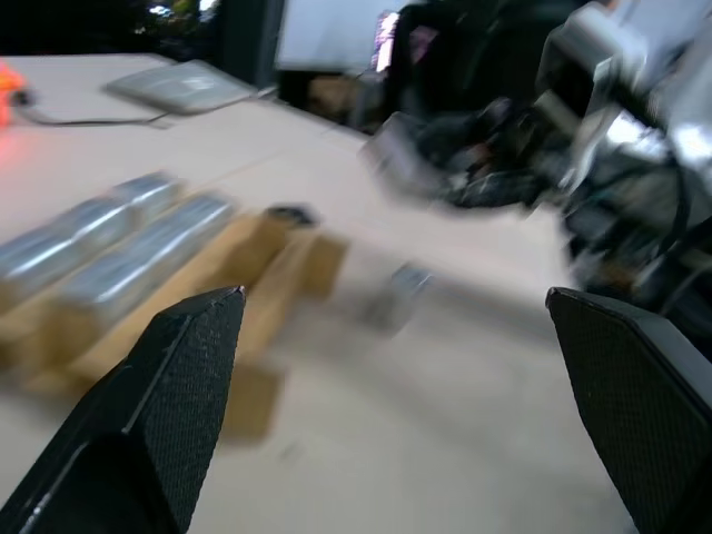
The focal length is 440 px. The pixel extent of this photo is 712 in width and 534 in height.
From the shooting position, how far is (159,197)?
0.308 meters

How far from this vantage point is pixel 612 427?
2.99 inches

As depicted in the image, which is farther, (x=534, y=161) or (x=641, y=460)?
(x=534, y=161)

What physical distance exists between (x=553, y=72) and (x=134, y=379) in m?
0.277

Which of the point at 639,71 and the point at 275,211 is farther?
the point at 275,211

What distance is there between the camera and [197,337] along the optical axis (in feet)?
0.241

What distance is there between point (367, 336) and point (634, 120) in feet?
0.676

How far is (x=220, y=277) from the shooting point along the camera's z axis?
278mm

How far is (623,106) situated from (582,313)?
0.676ft

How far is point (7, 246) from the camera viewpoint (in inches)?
8.62

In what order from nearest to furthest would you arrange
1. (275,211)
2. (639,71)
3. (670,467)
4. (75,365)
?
(670,467) < (75,365) < (639,71) < (275,211)

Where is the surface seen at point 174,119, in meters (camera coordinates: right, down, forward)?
(-0.243, -0.197, 0.569)

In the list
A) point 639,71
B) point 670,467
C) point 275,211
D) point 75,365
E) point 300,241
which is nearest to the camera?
point 670,467

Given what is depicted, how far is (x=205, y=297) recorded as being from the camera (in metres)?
0.088

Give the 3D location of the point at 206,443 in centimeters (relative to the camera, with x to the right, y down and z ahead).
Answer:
(-2.7, 3.0, 7.5)

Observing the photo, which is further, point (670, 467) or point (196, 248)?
point (196, 248)

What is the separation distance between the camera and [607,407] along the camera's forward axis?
78mm

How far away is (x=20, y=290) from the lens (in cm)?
20.9

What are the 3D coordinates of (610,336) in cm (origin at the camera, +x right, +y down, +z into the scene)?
(4.5, 1.2, 7.7)

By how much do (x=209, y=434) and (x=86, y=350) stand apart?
16.7 centimetres

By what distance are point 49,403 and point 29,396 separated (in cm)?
1.0

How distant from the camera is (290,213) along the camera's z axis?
0.385m

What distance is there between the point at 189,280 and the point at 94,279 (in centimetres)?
4.9
